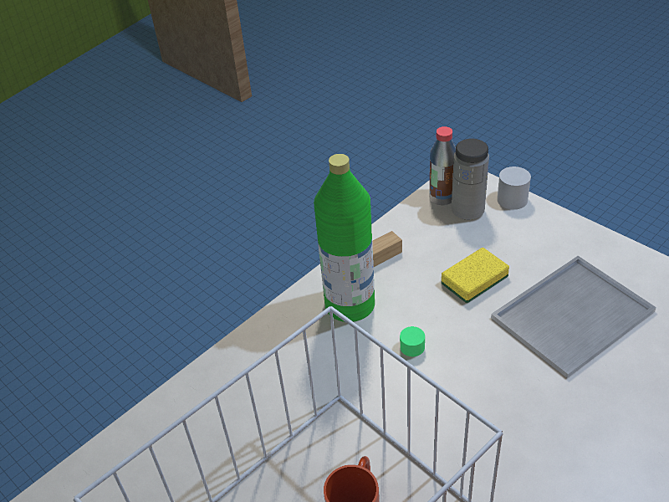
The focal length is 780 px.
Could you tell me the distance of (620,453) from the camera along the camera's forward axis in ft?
3.682

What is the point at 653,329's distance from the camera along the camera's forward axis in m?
1.285

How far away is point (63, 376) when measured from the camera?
2.284 m

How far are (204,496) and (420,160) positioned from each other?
200.3 centimetres

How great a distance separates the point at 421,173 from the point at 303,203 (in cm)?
45.4

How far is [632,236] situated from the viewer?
255.4cm

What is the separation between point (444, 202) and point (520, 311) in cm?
30.9

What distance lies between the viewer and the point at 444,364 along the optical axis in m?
1.260

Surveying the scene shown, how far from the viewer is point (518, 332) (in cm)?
128.5

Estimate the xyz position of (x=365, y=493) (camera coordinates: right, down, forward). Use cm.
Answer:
(4.1, 32.5, 105.2)

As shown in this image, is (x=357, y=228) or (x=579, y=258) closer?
(x=357, y=228)

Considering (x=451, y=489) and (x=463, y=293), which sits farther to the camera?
(x=463, y=293)

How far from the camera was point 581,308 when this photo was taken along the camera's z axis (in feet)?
4.343

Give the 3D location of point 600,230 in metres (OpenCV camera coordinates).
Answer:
(0.498, -0.038, 1.465)

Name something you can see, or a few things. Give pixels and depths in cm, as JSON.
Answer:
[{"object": "sponge", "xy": [474, 274], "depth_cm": 136.4}, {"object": "jar", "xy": [470, 178], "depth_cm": 143.5}, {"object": "cylinder", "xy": [412, 341], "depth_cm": 126.3}]

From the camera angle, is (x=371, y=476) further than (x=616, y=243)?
No

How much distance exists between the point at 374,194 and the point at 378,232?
1308mm

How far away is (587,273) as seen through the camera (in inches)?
54.43
